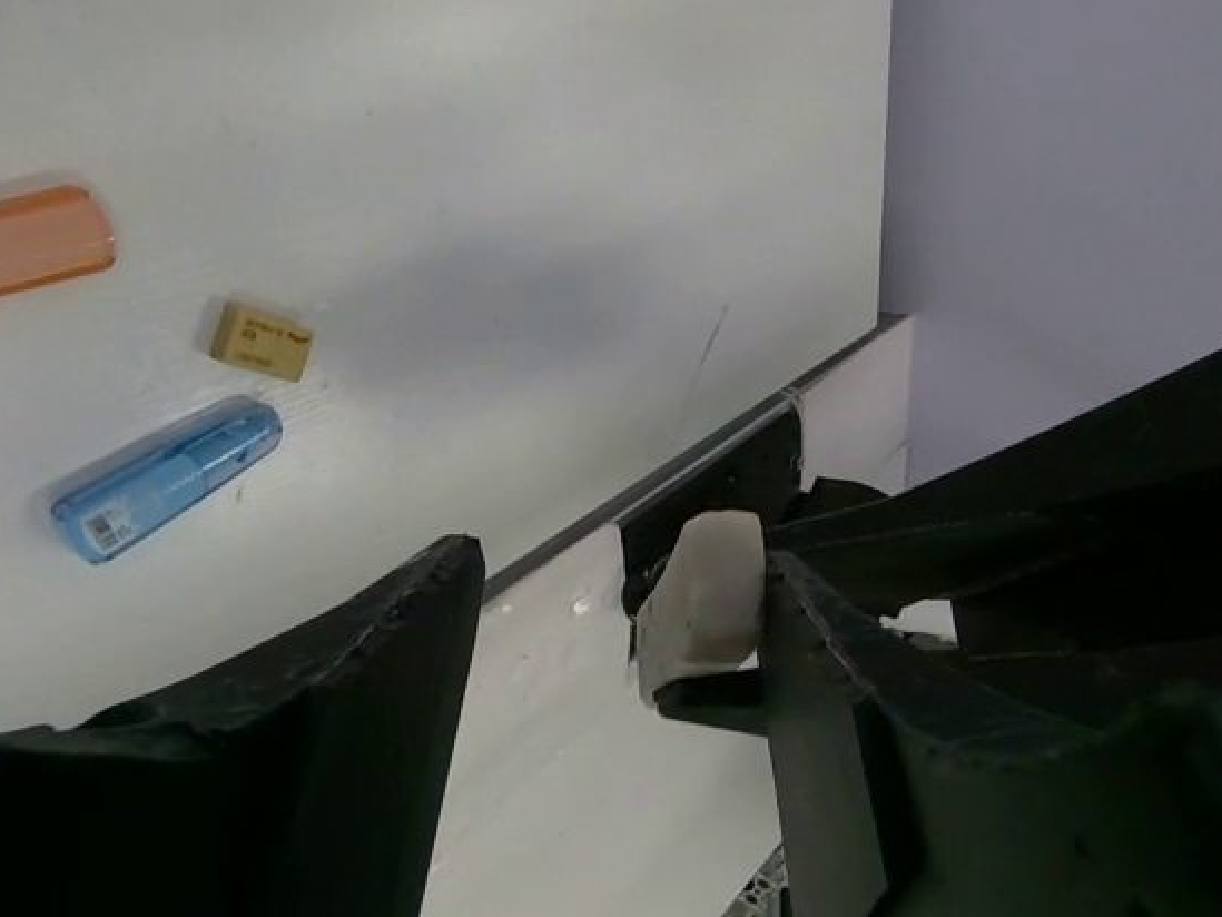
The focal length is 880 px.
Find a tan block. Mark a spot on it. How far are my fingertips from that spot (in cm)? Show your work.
Where the fingertips would meet: pixel (612, 560), depth ≈ 14.9 cm
Tan block: pixel (265, 339), depth ≈ 33.1 cm
Forward = object depth - fingertip depth = 33.1 - 14.9 = 18.2 cm
Right of the fingertips ≈ -13.9 cm
Down from the fingertips ≈ -6.3 cm
Straight-line distance = √(forward² + right² + down²) = √(18.2² + (-13.9)² + (-6.3)²) = 23.8 cm
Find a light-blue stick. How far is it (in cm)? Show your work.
Pixel: (168, 479)
Edges: (61, 535), (273, 408)
Size in the image = √((273 - 61)² + (535 - 408)²) = 247 px
Real size ≈ 8.5 cm
Distance = focal length · real size / size in the image = 880 · 8.5 / 247 = 30.3 cm
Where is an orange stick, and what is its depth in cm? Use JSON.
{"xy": [14, 245], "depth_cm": 26.3}
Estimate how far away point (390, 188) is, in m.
0.37
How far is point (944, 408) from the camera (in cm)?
80.7
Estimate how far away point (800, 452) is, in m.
0.69
